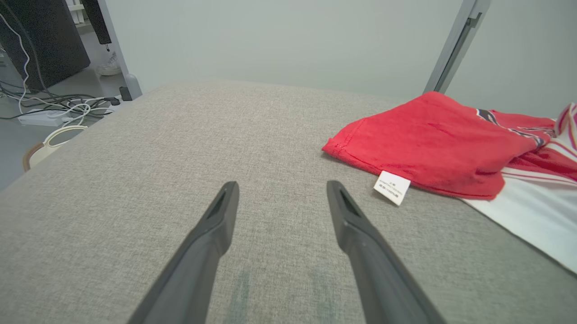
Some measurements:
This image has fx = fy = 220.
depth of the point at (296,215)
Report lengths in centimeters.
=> It's roughly 17.6 centimeters from the lens.
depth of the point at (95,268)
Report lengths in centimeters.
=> It's roughly 14.4 centimeters from the lens.
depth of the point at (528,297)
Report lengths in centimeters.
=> It's roughly 13.8 centimeters from the lens.
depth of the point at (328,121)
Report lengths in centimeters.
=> It's roughly 28.8 centimeters from the lens.
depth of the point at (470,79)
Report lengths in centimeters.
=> It's roughly 61.5 centimeters from the lens.
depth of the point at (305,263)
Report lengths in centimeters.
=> It's roughly 15.0 centimeters from the lens.
